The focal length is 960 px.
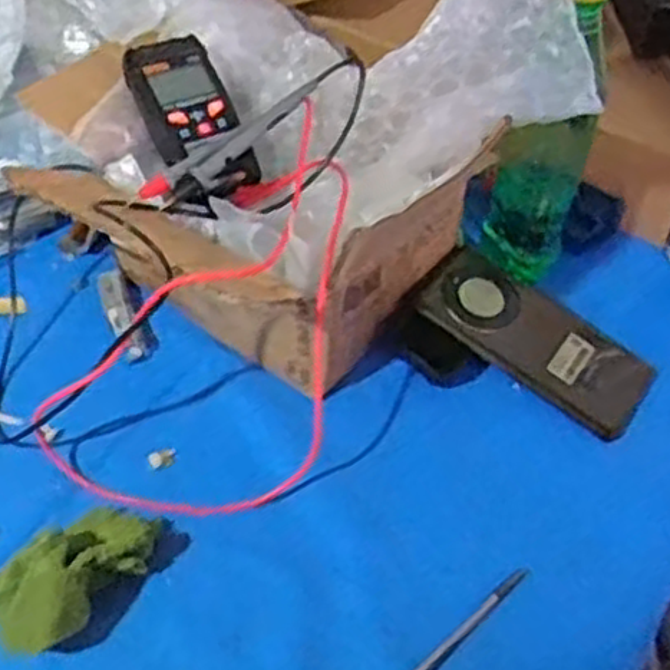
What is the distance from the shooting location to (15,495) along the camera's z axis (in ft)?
1.942

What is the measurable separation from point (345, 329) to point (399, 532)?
13.5 cm

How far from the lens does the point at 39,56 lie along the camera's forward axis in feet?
2.621

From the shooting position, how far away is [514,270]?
2.380ft

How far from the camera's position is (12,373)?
653 millimetres

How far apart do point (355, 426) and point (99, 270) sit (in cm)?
22.7

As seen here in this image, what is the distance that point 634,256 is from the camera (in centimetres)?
73.7

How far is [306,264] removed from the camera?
1.883ft

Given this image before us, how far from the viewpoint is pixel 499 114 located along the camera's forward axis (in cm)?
57.8

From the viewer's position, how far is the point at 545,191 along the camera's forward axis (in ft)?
2.278

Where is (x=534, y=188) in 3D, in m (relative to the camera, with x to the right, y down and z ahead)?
(0.143, -0.102, 0.692)

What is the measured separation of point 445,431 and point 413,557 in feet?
0.313

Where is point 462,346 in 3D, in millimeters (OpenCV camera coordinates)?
(87, 9, 648)

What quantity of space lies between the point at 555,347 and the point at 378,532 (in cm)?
18.7

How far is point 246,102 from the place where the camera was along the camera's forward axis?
2.294 ft

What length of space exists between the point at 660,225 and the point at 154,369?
39.2cm

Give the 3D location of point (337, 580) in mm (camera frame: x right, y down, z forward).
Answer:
(2, 144, 550)
